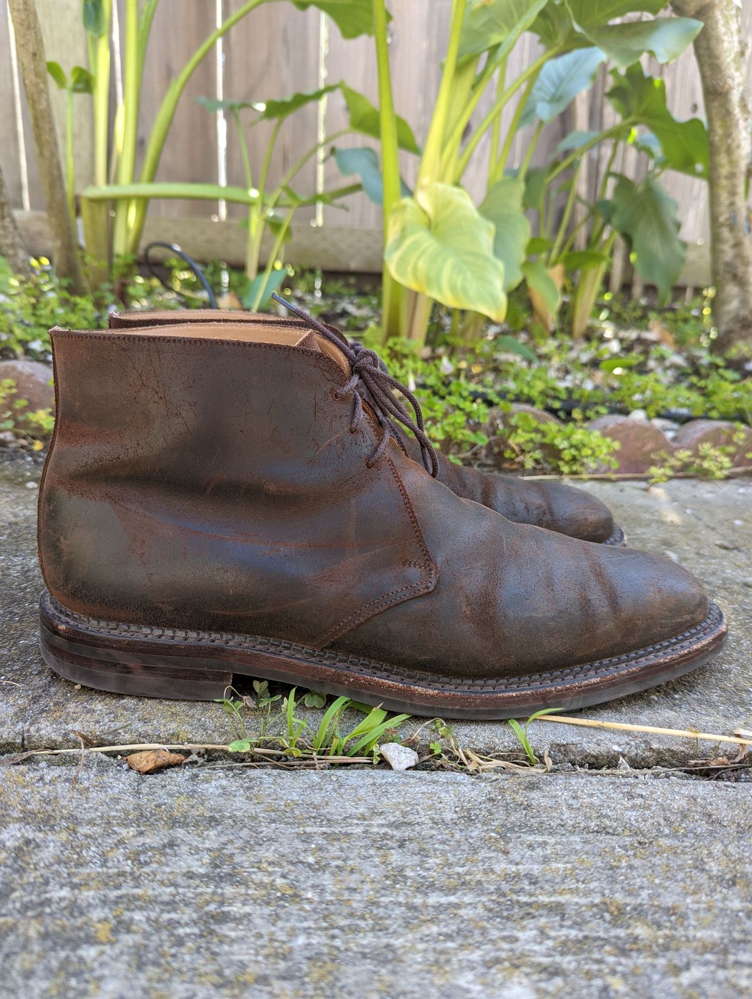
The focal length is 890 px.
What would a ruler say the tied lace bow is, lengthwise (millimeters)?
107 millimetres
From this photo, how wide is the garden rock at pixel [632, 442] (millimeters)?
63 millimetres
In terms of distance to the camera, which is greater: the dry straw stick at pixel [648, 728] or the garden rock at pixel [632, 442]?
the garden rock
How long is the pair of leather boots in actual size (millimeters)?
298 millimetres
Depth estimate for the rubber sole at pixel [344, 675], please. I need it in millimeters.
386 millimetres
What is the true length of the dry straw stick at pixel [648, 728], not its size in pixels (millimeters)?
91 millimetres
